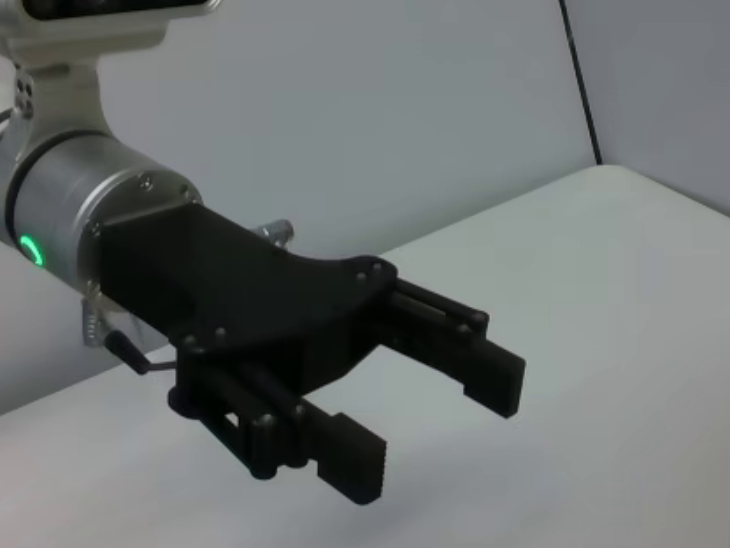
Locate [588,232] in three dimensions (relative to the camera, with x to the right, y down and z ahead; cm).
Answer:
(16.0, -2.9, 75.5)

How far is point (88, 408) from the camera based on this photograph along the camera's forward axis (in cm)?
75.0

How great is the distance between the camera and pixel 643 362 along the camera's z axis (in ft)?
1.962

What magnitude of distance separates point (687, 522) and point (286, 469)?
23.0 centimetres

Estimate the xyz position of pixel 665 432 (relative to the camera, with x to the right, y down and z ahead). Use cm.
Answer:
(15.2, 8.0, 54.1)

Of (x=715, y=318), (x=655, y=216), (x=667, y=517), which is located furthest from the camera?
(x=655, y=216)

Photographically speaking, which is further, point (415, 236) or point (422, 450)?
point (415, 236)

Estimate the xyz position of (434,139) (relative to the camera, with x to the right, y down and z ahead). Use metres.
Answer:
(0.054, -0.105, 0.824)

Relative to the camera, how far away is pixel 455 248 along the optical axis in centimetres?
79.3

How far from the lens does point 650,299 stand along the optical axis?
2.142 feet

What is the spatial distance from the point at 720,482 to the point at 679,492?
0.063 ft

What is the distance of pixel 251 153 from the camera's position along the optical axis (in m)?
0.783

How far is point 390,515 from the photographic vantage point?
21.62 inches

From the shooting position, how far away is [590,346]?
628mm

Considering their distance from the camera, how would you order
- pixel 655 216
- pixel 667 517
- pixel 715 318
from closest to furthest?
pixel 667 517
pixel 715 318
pixel 655 216

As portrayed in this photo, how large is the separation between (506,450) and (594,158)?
0.375 metres

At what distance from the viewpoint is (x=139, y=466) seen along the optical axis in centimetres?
66.3

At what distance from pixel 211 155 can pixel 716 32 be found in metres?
0.358

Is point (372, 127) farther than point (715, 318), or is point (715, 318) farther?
point (372, 127)

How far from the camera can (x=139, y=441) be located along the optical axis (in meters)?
0.688

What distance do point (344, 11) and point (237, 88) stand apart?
96 mm

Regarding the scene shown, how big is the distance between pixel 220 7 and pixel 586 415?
14.88 inches

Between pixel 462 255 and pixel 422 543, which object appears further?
pixel 462 255
